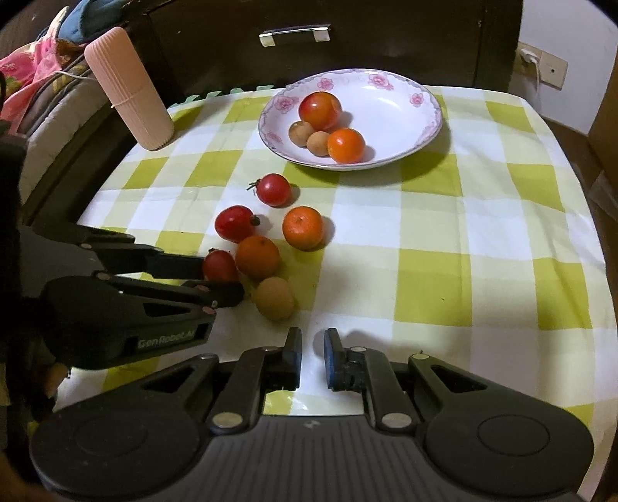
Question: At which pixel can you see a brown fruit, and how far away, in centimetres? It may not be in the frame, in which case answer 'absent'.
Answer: (275, 297), 19.2 cm

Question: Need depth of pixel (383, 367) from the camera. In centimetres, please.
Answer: about 8.6 cm

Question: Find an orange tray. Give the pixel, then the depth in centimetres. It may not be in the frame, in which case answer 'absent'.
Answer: absent

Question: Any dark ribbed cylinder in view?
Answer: no

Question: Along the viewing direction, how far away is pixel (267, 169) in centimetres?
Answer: about 27.5 cm

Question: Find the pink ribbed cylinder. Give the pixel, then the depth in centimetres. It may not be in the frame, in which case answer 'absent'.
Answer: (129, 87), 24.1 cm

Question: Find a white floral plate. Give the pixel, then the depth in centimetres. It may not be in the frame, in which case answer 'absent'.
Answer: (425, 116), 24.3 cm

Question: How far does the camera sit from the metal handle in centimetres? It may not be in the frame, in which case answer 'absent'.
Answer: about 26.4 cm

